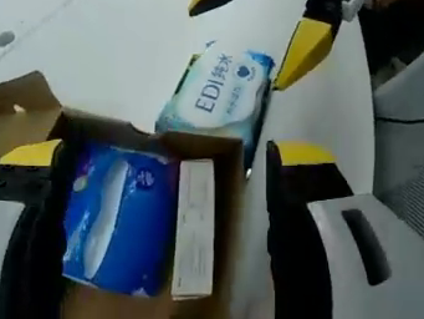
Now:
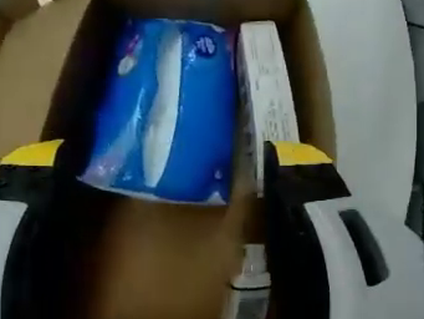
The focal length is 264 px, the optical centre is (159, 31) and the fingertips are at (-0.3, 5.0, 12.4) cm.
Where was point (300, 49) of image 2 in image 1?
[231, 189]
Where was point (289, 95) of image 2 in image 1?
[211, 230]
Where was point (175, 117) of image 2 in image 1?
[111, 234]
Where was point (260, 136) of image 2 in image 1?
[179, 259]
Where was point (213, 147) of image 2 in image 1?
[143, 256]
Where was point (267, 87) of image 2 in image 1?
[192, 222]
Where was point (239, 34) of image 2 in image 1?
[179, 169]
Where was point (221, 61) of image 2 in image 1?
[158, 193]
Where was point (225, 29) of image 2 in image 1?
[170, 160]
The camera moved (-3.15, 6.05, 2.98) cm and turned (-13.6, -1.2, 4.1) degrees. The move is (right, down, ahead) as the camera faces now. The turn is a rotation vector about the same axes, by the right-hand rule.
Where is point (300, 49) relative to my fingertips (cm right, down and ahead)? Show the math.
In image 1: (231, 189)
Lens distortion: large, but it mostly cancels out here
With the camera's turn undone = (231, 189) rotated by (13.6, 1.2, -4.1) degrees = (237, 109)
Shift in x = 237 - 300 = -63 px
Pixels from centre = 237 - 159 = 78 px
Depth = (focal length * move right - pixels from centre * move ahead) / shift = (264 * (-3.15) - 78 * 2.98) / (-63) = (-831.6 - 232.44) / (-63) = -1064.04 / (-63) = 16.9 cm
Right of the camera ≈ 10.1 cm
Down from the camera ≈ 1.3 cm
From the fingertips = (right, down, depth) - fingertips = (10.1, 1.3, 16.9) - (-0.3, 5.0, 12.4) = (10.4, -3.7, 4.5) cm
Between the fingers? no
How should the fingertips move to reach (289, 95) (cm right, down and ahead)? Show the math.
In image 1: (211, 230)
Lens distortion: large, but it mostly cancels out here
With the camera's turn undone = (211, 230) rotated by (13.6, 1.2, -4.1) degrees = (220, 142)
Shift in x = 220 - 289 = -69 px
Pixels from centre = 220 - 159 = 61 px
Depth = (focal length * move right - pixels from centre * move ahead) / shift = (264 * (-3.15) - 61 * 2.98) / (-69) = (-831.6 - 181.78) / (-69) = -1013.38 / (-69) = 14.7 cm
Right of the camera ≈ 8.1 cm
Down from the camera ≈ 3.9 cm
From the fingertips = (right, down, depth) - fingertips = (8.1, 3.9, 14.7) - (-0.3, 5.0, 12.4) = (8.4, -1.1, 2.3) cm
Between the fingers? no
